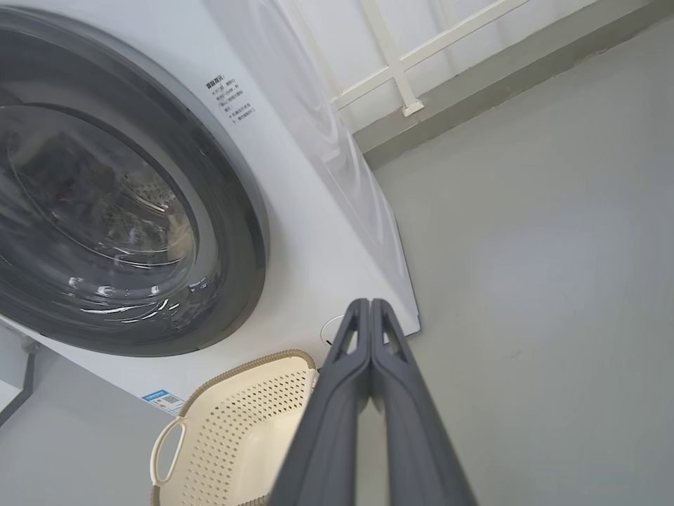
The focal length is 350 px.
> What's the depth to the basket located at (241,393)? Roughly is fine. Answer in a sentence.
That's 0.62 m.
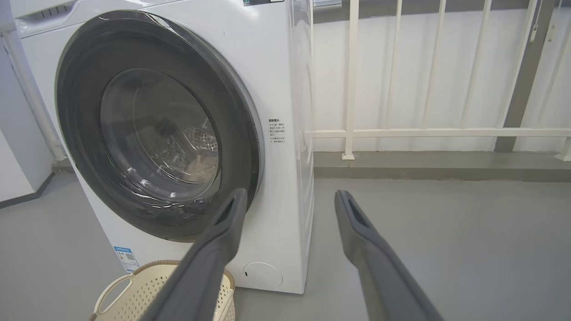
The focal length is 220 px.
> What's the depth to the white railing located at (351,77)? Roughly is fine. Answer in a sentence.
That's 1.05 m.
